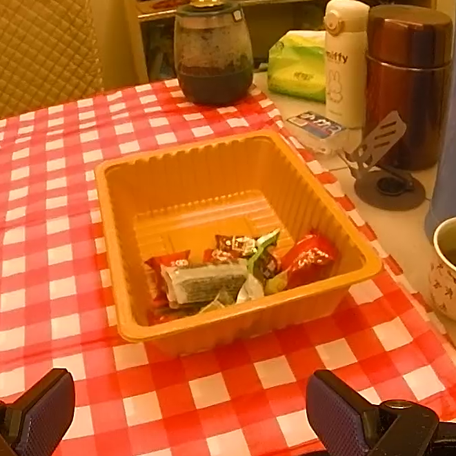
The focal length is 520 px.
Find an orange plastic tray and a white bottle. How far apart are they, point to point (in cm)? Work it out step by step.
Orange plastic tray: pixel (247, 184), depth ≈ 61.2 cm
White bottle: pixel (347, 16), depth ≈ 61.8 cm
Gap in the image plane ≈ 27.6 cm
Depth gap = 61.8 - 61.2 = 0.6 cm
Total distance = √(gap in the image plane² + depth gap²) = √(27.6² + 0.6²) = 27.6 cm
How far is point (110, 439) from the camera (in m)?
0.381
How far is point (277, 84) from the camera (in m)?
0.829
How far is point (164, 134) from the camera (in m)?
0.760
